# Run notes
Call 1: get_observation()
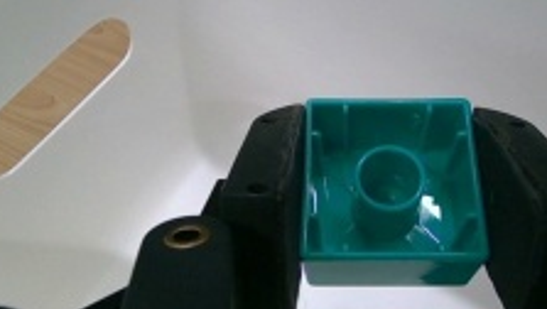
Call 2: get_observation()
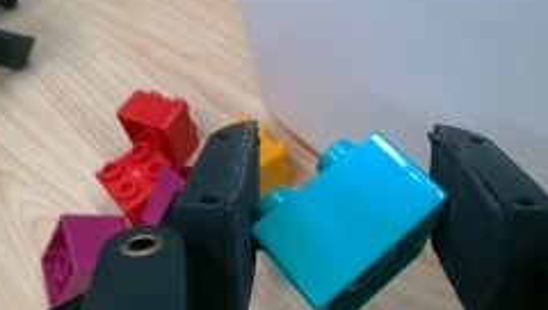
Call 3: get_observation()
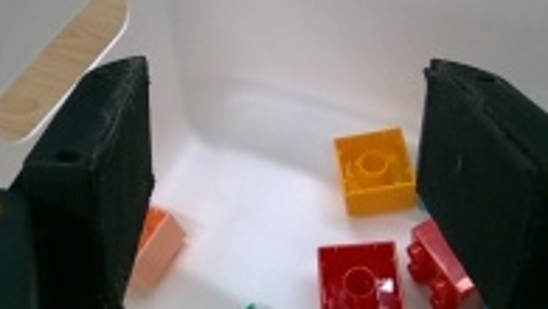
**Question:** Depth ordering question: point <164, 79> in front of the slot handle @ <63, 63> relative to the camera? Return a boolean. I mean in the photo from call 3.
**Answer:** true

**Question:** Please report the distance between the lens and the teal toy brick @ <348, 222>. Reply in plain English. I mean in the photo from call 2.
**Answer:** 9 cm, roughly.

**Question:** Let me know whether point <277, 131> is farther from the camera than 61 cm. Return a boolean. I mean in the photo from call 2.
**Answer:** false

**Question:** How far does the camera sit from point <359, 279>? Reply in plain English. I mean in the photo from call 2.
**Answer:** It's about 9 cm away.

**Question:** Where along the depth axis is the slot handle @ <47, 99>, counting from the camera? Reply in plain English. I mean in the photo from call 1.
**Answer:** About 37 cm.

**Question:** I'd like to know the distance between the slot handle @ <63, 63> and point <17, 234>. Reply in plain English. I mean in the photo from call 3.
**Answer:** Around 37 cm, point to point.

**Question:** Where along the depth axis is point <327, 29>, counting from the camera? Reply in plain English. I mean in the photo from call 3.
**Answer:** The camera is 29 cm from point <327, 29>.

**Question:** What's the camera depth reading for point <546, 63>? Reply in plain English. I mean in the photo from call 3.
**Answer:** Maybe 24 cm.

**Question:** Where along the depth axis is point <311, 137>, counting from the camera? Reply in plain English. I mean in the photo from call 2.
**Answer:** 24 cm from the camera.

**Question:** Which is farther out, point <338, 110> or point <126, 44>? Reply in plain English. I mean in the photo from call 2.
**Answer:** I think point <126, 44>.

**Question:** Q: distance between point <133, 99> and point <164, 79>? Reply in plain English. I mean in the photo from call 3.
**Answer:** Straight line: 22 cm.

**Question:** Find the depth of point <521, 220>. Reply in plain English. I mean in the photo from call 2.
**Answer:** 7 cm from the camera.

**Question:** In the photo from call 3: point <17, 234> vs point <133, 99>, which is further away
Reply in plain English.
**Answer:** Looks like point <133, 99>.

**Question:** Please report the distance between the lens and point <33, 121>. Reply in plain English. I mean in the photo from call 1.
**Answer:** Estimated at 36 cm.

